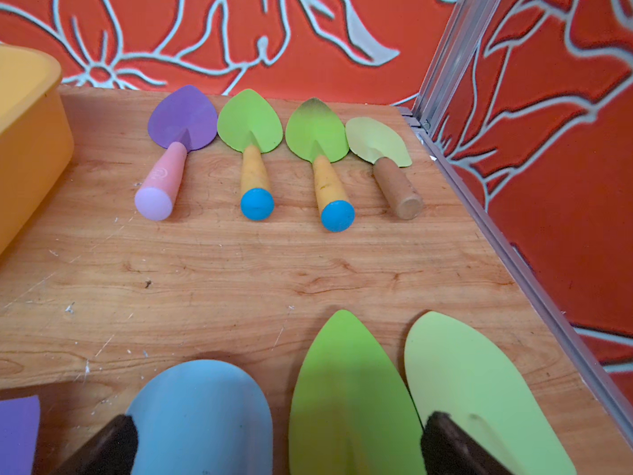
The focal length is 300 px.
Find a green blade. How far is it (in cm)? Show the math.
Location: (356, 460)
Endpoints: (289, 433), (416, 415)
Size in pixels = sqrt((416 - 289)**2 + (433 - 415)**2) = 128 px
True size ~ 7.1 cm
Depth = focal length * true size / size in pixels = 300 * 7.1 / 128 = 16.6 cm
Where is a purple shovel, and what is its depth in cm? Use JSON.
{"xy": [183, 121], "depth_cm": 32.9}
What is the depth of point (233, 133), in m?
0.33
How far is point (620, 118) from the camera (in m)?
0.24
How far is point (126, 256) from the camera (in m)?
0.22
